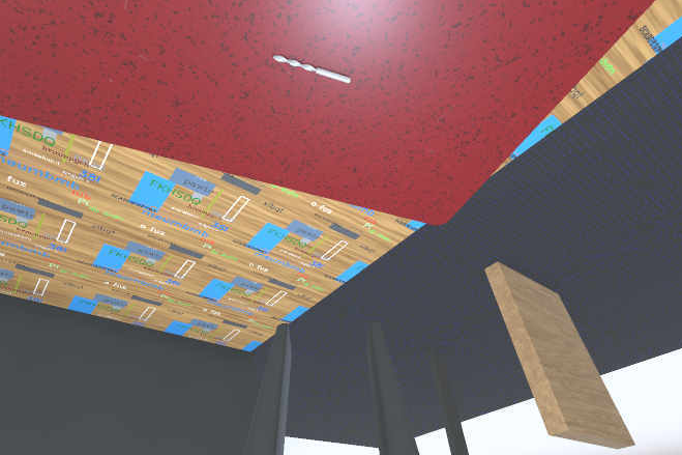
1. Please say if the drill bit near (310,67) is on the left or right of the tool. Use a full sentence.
Relative to my fingers, the drill bit near (310,67) is on my left.
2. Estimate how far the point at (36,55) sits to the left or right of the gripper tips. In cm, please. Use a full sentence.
Measured sideways from the fingers, the position of the point at (36,55) is 24.8 cm to the left.
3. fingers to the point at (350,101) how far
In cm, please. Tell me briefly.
The point at (350,101) lies roughly 31.6 cm from the fingertips.
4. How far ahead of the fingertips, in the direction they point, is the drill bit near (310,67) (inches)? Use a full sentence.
Only counting the approach direction, the drill bit near (310,67) is forward of the fingertip plane by 11.8 in.
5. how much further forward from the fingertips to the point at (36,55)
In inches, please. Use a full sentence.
The point at (36,55) lies ahead of the gripper tips, along the gripper axis, by 11.4 in.
